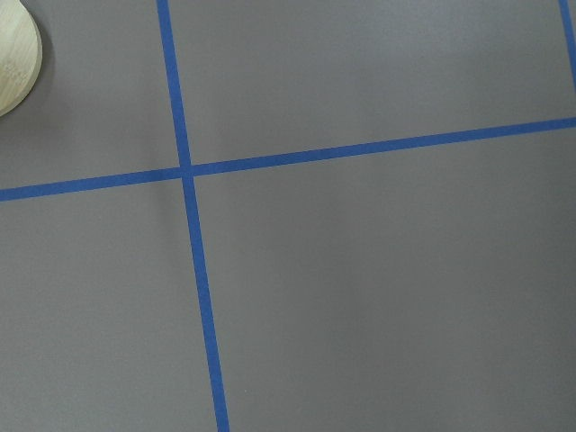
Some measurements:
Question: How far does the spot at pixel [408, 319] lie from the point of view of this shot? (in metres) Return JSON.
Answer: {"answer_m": 0.388}

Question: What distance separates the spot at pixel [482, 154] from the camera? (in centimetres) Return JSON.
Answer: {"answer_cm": 40.6}

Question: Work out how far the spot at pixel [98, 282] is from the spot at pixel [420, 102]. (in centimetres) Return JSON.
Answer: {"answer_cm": 33.5}

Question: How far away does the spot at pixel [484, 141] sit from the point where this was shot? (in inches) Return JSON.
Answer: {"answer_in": 16.0}

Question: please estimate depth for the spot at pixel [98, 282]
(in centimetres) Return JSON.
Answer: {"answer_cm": 35.5}

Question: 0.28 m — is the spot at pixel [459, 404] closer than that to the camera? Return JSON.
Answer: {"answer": false}

